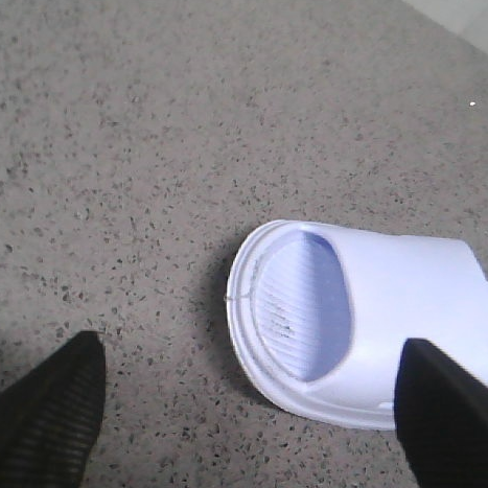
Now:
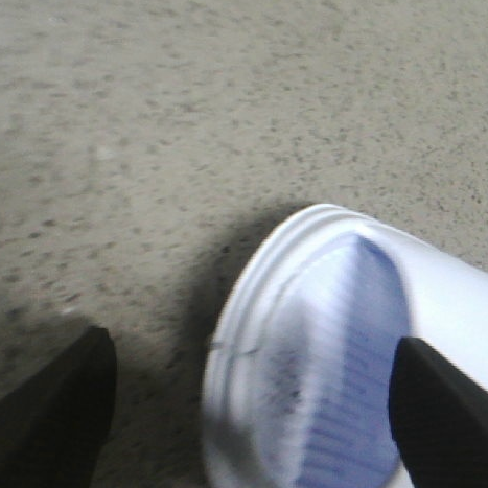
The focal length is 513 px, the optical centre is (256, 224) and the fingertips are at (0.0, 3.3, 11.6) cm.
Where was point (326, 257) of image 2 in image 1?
[285, 247]
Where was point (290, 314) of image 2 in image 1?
[268, 278]
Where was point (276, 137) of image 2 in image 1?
[238, 189]
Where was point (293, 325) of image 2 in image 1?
[272, 284]
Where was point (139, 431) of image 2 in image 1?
[200, 368]
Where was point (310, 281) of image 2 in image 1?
[276, 259]
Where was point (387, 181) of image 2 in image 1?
[324, 201]
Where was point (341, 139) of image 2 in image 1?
[283, 182]
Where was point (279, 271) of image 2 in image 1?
[253, 254]
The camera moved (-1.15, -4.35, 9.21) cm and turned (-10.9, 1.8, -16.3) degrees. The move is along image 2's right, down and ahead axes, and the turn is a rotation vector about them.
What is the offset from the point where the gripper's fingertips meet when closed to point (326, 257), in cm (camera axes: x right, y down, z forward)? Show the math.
In image 1: (285, 247)
Lens distortion: small
Without the rotation = (285, 247) rotated by (10.9, -1.8, 16.3) degrees = (275, 155)
Shift in y = 155 - 257 = -102 px
Pixels from centre = 155 - 224 = -69 px
Depth = (focal length · move down - pixels from centre · move ahead) / shift = (513 · (-4.35) - (-69) · 9.21) / (-102) = (-2231.55 - (-635.49)) / (-102) = -1596.06 / (-102) = 15.6 cm
Right of the camera = (x - centre x) · depth / focal length = (326 - 256) · 15.6 / 513 = 2.1 cm
Down from the camera = (y - centre y) · depth / focal length = (257 - 224) · 15.6 / 513 = 1.0 cm
Offset = (right, down, depth) - fingertips = (2.1, 1.0, 15.6) - (0.0, 3.3, 11.6) = (2.1, -2.3, 4.0) cm
Between the fingers? no
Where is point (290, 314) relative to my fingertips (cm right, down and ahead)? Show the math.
In image 1: (268, 278)
Lens distortion: small
Without the rotation = (268, 278) rotated by (10.9, -1.8, 16.3) degrees = (250, 180)
Shift in y = 180 - 314 = -134 px
Pixels from centre = 180 - 224 = -44 px
Depth = (focal length · move down - pixels from centre · move ahead) / shift = (513 · (-4.35) - (-44) · 9.21) / (-134) = (-2231.55 - (-405.24)) / (-134) = -1826.31 / (-134) = 13.6 cm
Right of the camera = (x - centre x) · depth / focal length = (290 - 256) · 13.6 / 513 = 0.9 cm
Down from the camera = (y - centre y) · depth / focal length = (314 - 224) · 13.6 / 513 = 2.4 cm
Offset = (right, down, depth) - fingertips = (0.9, 2.4, 13.6) - (0.0, 3.3, 11.6) = (0.9, -0.9, 2.0) cm
Between the fingers? no
